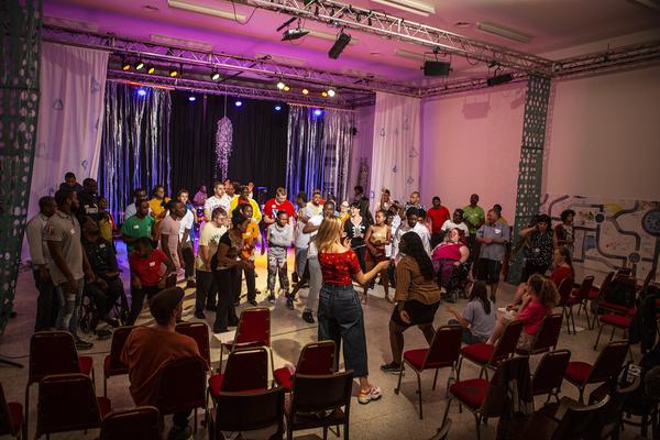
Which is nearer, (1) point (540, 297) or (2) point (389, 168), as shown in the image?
(1) point (540, 297)

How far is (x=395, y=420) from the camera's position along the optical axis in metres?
3.89

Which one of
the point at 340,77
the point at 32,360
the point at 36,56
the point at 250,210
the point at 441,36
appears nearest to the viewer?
the point at 32,360

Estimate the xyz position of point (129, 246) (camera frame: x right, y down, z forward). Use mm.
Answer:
(-2812, 377, 6312)

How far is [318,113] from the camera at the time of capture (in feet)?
49.1

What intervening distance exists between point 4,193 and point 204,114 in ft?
30.0

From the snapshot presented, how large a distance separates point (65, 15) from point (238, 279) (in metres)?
6.50

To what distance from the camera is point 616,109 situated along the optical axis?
8.20 meters

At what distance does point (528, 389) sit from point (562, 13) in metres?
6.46

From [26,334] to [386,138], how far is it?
9067mm

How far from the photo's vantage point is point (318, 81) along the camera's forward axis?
421 inches

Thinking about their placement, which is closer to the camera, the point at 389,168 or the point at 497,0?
the point at 497,0

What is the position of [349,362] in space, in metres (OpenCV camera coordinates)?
(0.17, 1.28, 4.05)

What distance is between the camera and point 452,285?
757cm

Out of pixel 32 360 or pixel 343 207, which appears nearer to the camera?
pixel 32 360

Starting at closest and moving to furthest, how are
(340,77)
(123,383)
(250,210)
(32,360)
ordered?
1. (32,360)
2. (123,383)
3. (250,210)
4. (340,77)

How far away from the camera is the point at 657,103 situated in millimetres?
7621

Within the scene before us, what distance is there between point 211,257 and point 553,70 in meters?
7.46

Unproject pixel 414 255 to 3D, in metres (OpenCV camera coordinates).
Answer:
(0.81, 0.34, 4.35)

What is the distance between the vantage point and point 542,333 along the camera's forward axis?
14.6 ft

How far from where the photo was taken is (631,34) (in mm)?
7871

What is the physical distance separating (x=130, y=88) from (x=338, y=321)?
10.7m

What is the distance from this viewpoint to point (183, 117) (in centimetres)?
1319
